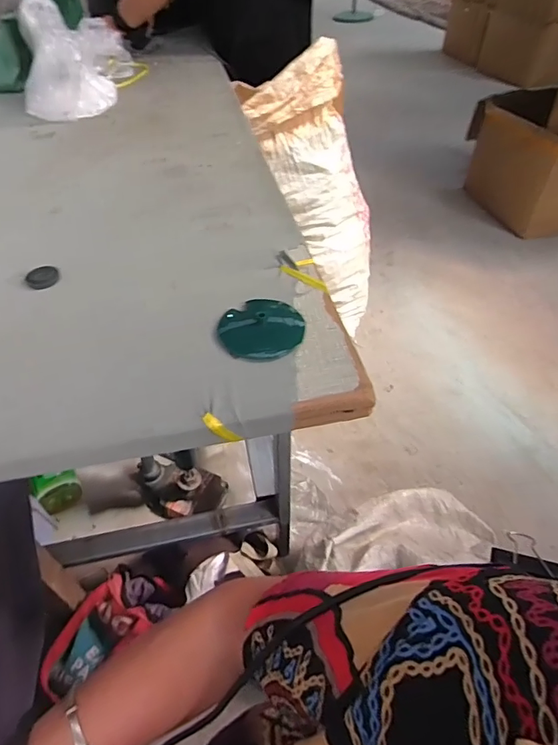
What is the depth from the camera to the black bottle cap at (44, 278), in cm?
47.3
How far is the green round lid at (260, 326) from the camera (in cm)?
40.8
